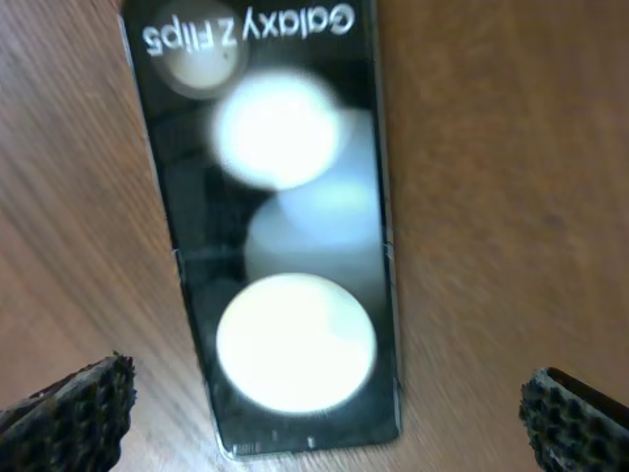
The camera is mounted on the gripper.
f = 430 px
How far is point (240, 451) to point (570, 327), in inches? around 5.4 in
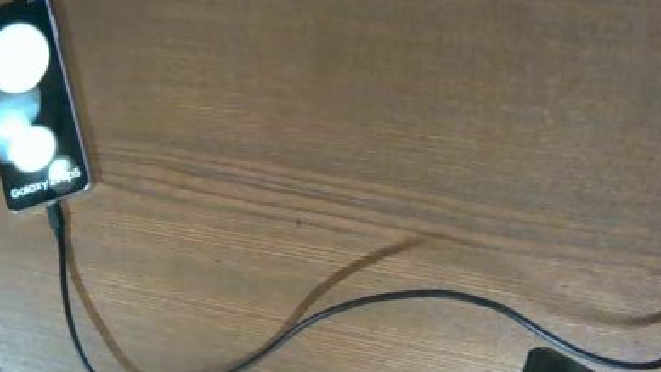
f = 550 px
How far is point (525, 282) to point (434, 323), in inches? around 2.5 in
